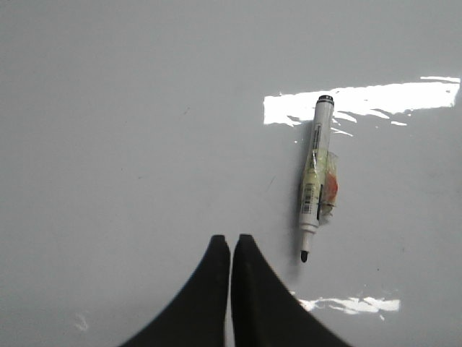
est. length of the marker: 0.136 metres
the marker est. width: 0.016 metres
